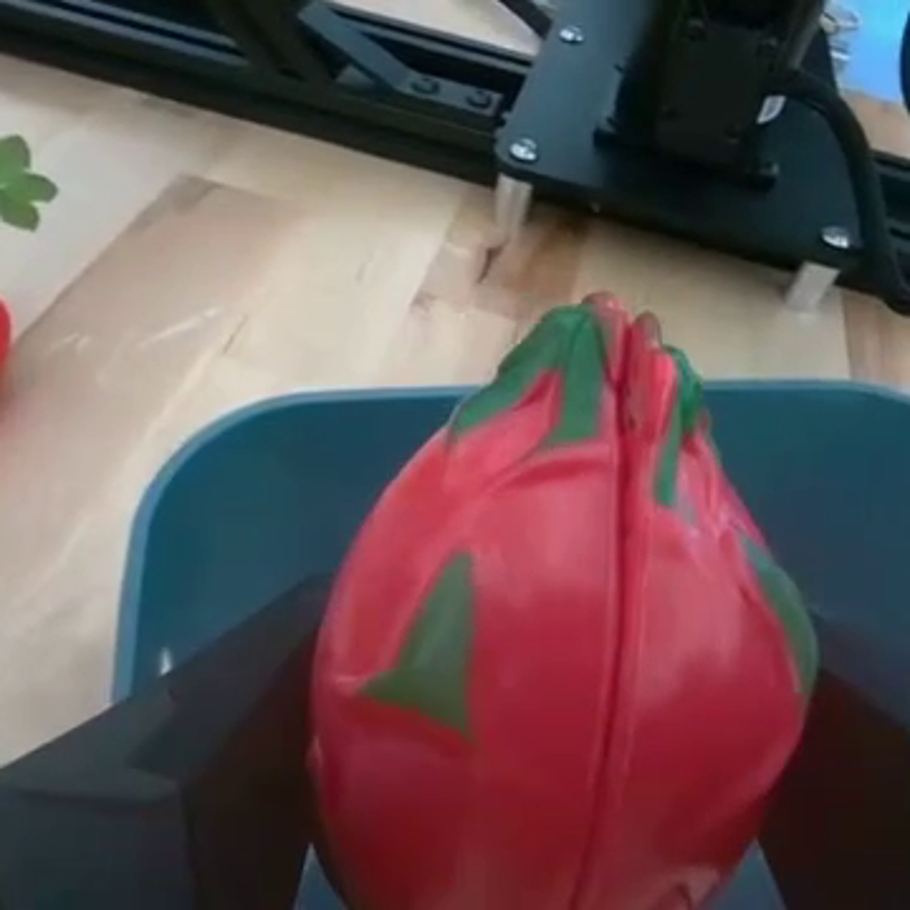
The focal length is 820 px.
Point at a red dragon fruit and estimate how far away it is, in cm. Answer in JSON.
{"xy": [564, 630], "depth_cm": 6.6}
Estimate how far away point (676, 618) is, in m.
0.068
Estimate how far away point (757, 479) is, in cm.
16.9
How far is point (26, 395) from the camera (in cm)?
20.5
